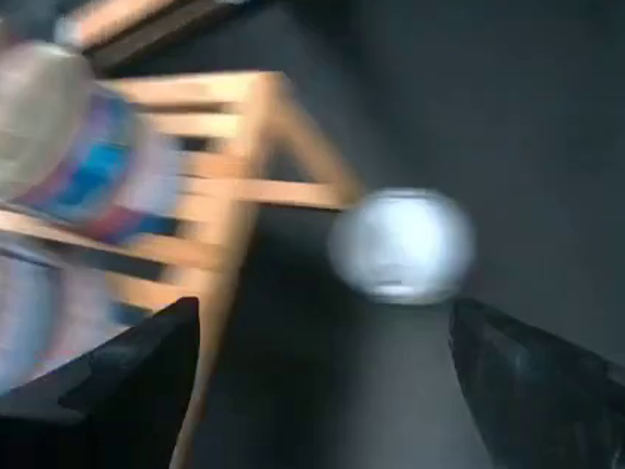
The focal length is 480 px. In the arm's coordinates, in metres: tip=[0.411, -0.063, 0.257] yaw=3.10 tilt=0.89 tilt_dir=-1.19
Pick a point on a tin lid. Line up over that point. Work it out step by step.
Tin lid: at (22, 110)
Where the gripper would land: (468, 420)
Offset right in the image ~ -0.137 m
Offset up in the image ~ 0.113 m
Image right, in the arm's axes = (cos(yaw), sin(yaw)) = (cos(3.10), sin(3.10)) = (-0.999, 0.042)
Image up, in the arm's axes = (-sin(yaw), cos(yaw)) = (-0.042, -0.999)
Move = offset right * image right + offset up * image up = -0.137 * (-0.999, 0.042) + 0.113 * (-0.042, -0.999) = (0.132, -0.119) m
New position = tip + move = (0.411, -0.063) + (0.132, -0.119) = (0.543, -0.182) m
Length of the move = sqrt(0.132**2 + (-0.119)**2) = 0.178 m
Lined up to begin with (within 0.02 m)? 0.178 >= 0.02, so no
